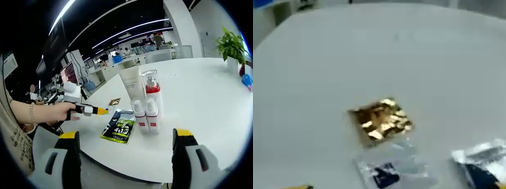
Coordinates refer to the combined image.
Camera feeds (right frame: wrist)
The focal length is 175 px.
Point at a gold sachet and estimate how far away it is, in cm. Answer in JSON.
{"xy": [380, 120], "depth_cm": 21.0}
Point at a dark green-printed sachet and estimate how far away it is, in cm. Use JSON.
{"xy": [503, 165], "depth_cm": 16.6}
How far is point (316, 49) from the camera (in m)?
0.35
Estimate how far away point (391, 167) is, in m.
0.17
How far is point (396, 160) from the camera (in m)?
0.17
